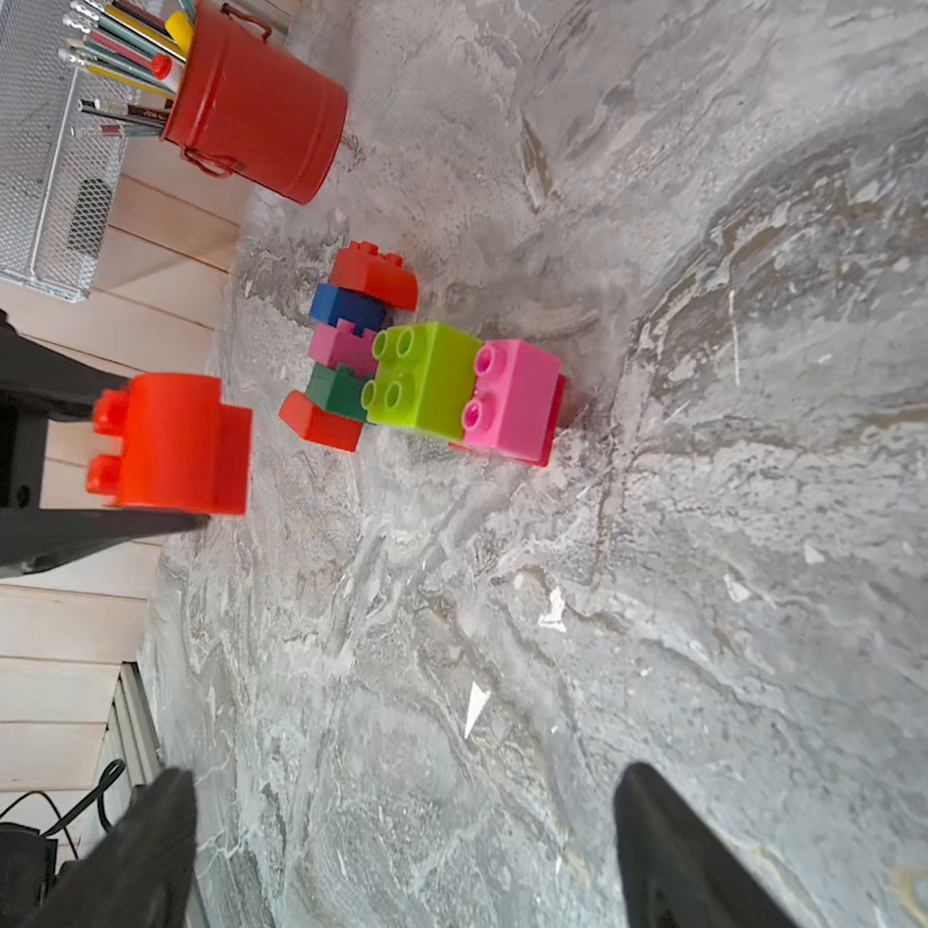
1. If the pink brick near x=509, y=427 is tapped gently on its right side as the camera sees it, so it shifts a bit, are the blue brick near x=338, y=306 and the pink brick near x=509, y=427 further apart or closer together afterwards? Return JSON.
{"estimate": "closer together"}
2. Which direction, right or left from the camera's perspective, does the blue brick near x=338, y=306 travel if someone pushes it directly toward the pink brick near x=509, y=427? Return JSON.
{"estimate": "right"}
